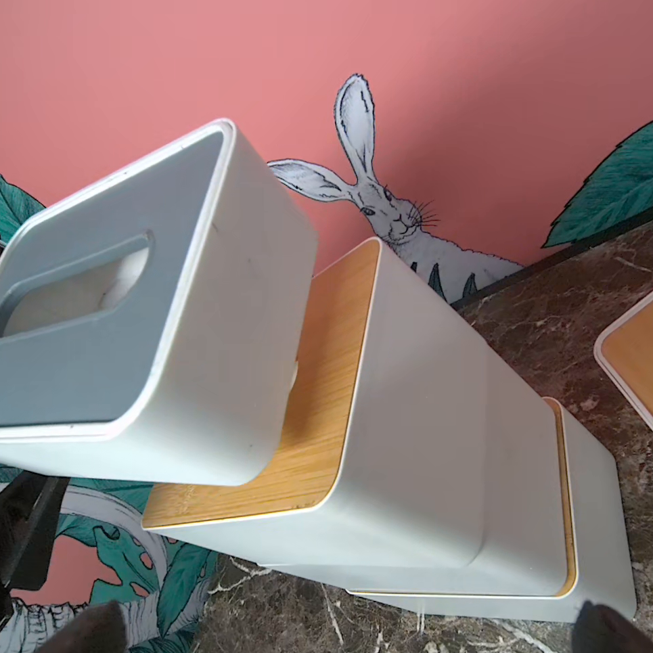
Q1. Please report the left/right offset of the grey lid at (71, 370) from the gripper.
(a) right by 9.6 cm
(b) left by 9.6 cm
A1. (b) left by 9.6 cm

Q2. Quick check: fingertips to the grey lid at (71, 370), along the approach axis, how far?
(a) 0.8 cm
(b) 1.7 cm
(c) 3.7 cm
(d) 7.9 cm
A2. (d) 7.9 cm

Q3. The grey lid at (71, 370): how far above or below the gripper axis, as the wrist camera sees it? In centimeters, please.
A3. up by 1.6 cm

